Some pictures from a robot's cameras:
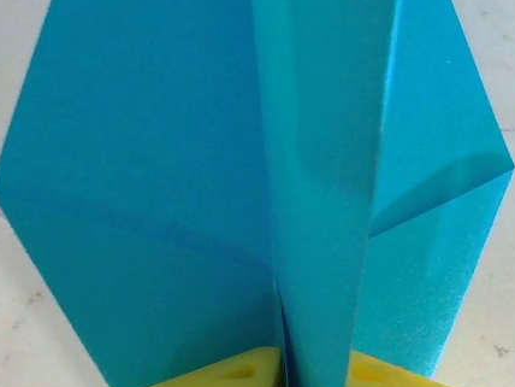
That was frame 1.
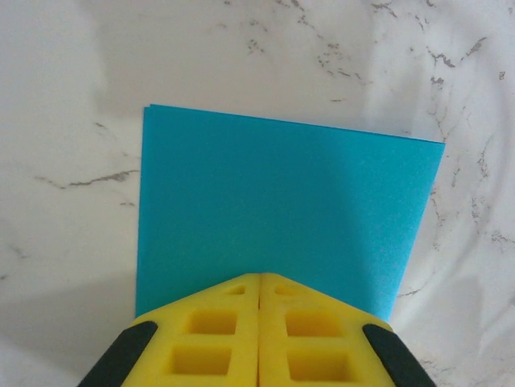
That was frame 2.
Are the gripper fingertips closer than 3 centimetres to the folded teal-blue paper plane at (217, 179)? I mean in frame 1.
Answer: no
